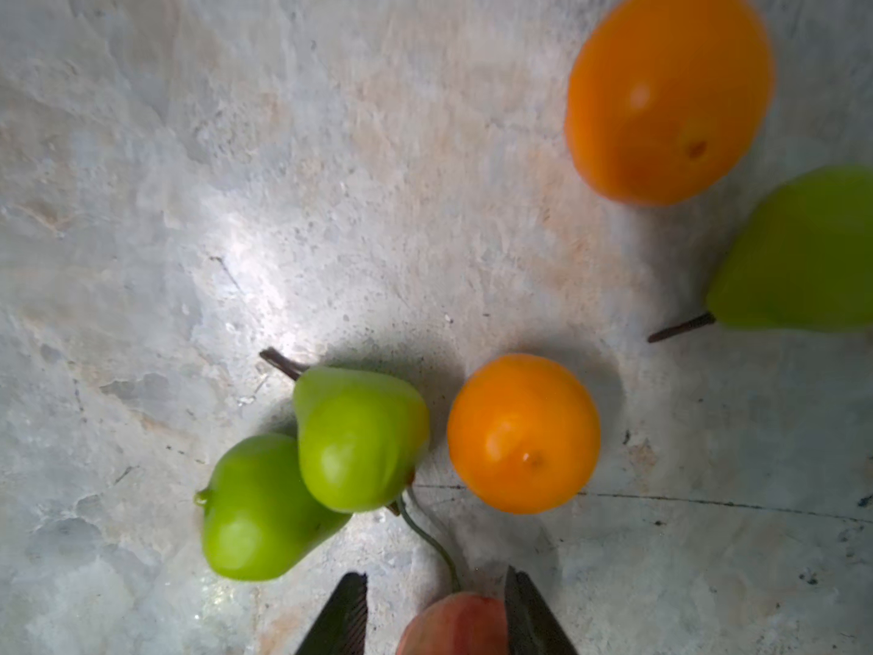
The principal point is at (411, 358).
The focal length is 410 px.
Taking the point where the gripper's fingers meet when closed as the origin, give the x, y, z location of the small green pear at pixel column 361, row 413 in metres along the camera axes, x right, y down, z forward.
-0.013, -0.041, -0.012
